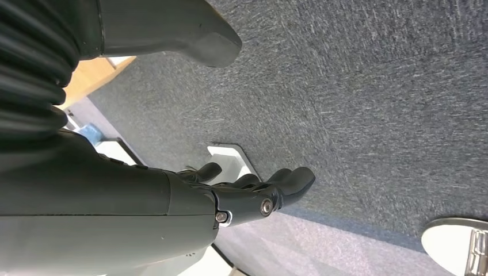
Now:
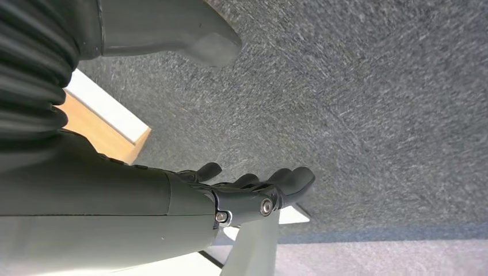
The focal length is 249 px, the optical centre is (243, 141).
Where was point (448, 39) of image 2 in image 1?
[435, 86]
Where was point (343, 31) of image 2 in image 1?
[352, 41]
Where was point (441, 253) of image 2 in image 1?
[357, 244]
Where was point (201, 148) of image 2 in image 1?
[182, 94]
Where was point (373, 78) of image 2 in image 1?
[362, 93]
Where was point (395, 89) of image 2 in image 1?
[376, 110]
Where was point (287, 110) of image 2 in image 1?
[275, 90]
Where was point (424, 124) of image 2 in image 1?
[386, 146]
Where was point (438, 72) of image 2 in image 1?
[415, 109]
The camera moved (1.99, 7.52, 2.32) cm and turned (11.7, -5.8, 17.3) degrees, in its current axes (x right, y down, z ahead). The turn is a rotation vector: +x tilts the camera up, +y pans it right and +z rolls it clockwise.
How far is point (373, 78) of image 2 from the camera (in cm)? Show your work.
In image 1: (362, 93)
Lens distortion: small
With the camera's turn undone = (362, 93) rotated by (-11.7, 5.8, -17.3) degrees = (377, 105)
Parallax in y = 105 - 78 = 27 px
Pixels from centre = 105 - 141 = -36 px
Depth = (focal length × move down - pixels from centre × move ahead) / parallax = (249 × 7.52 - (-36) × 2.32) / 27 = (1872.48 - (-83.52)) / 27 = 1956 / 27 = 72.4 cm
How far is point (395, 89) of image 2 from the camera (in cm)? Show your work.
In image 1: (376, 110)
Lens distortion: small
With the camera's turn undone = (376, 110) rotated by (-11.7, 5.8, -17.3) degrees = (398, 116)
Parallax in y = 116 - 89 = 27 px
Pixels from centre = 116 - 141 = -25 px
Depth = (focal length × move down - pixels from centre × move ahead) / parallax = (249 × 7.52 - (-25) × 2.32) / 27 = (1872.48 - (-58)) / 27 = 1930.48 / 27 = 71.5 cm
